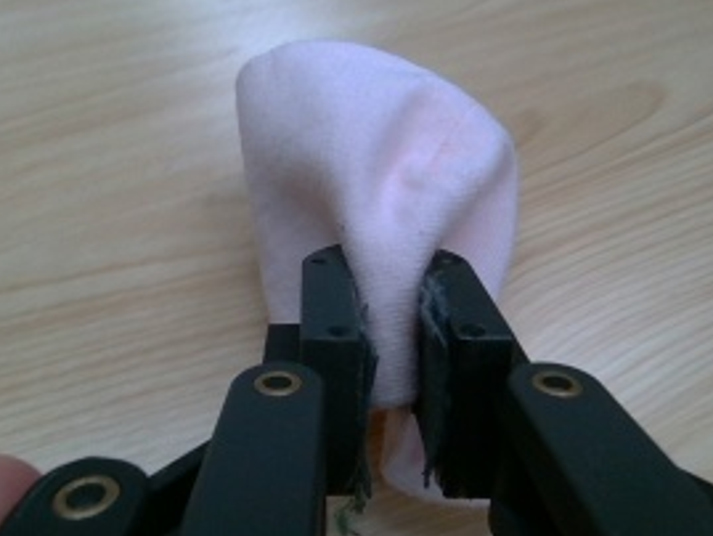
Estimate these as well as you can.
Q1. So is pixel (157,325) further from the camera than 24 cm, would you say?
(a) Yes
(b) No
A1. (b)

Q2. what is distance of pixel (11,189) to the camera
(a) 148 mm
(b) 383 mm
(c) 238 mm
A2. (a)

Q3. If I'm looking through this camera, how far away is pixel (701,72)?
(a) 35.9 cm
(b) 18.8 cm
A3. (b)

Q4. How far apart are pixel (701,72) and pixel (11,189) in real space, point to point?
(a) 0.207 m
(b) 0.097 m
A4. (a)

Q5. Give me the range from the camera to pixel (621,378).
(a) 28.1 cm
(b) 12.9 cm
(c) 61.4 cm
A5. (b)

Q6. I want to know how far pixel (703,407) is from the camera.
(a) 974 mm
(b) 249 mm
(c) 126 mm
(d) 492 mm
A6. (c)

